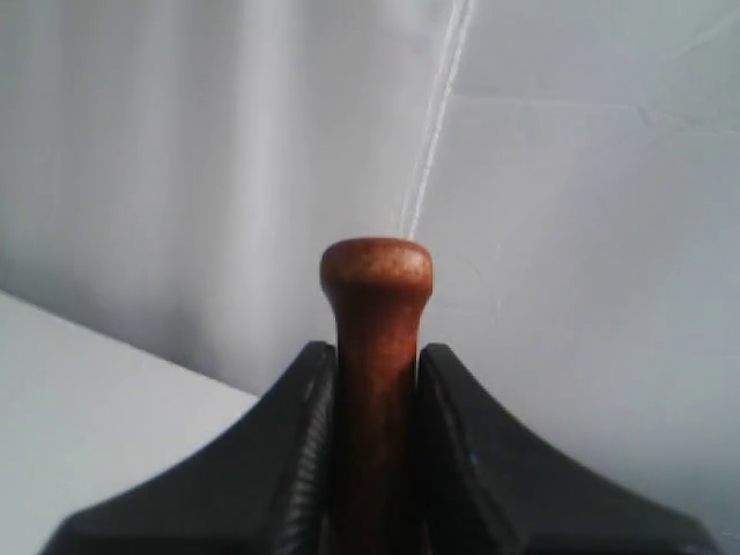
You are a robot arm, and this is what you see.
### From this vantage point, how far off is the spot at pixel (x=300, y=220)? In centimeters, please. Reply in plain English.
In camera coordinates, the spot at pixel (x=300, y=220) has a depth of 71.8 centimetres.

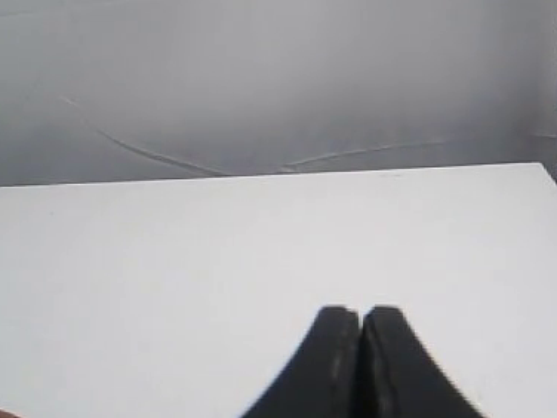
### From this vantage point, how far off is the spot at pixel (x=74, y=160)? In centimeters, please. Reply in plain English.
In camera coordinates, the spot at pixel (x=74, y=160) has a depth of 83.1 centimetres.

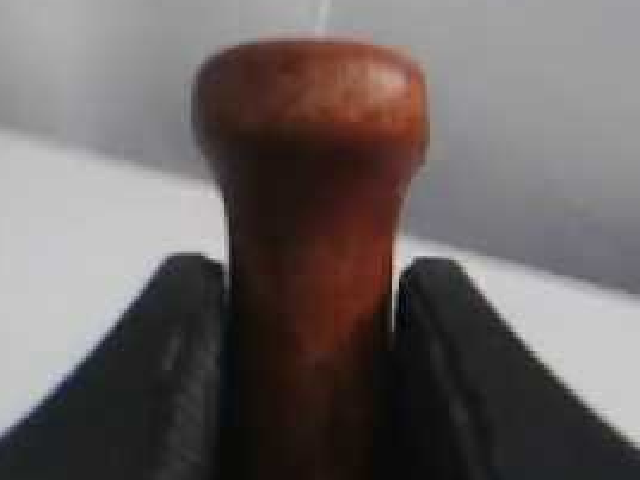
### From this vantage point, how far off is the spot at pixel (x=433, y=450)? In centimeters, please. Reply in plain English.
In camera coordinates, the spot at pixel (x=433, y=450) has a depth of 8.2 centimetres.

